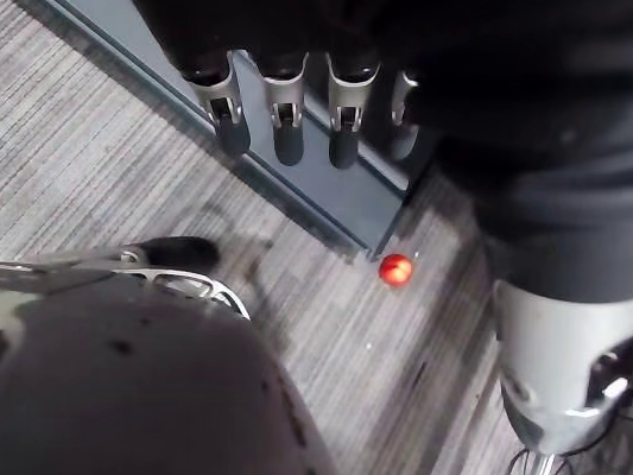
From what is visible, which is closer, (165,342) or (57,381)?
(57,381)

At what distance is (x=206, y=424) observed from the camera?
0.065 meters

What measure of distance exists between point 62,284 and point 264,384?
66 millimetres

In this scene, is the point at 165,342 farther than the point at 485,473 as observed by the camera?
No

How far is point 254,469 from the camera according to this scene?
62 mm

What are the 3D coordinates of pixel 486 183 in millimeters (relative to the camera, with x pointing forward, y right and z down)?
(66, 32, -10)

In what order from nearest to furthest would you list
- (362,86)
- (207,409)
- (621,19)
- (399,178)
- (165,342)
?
(621,19)
(207,409)
(165,342)
(362,86)
(399,178)

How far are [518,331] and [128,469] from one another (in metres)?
0.083

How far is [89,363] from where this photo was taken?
0.069m

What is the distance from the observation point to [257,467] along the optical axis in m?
0.063

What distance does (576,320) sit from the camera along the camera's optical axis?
0.242ft

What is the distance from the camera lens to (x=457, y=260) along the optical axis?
58.2cm

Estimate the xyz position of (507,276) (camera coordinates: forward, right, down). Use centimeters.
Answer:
(7.8, 4.2, 0.9)

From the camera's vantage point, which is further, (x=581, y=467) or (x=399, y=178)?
(x=581, y=467)

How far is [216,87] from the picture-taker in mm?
128

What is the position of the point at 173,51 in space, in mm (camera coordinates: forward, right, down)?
(92, -35, -46)

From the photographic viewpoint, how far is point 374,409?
20.27 inches

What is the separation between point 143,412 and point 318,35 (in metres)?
0.084

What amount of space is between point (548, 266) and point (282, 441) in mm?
66

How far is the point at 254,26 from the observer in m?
0.081

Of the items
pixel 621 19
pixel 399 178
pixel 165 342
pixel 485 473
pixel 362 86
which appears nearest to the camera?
pixel 621 19
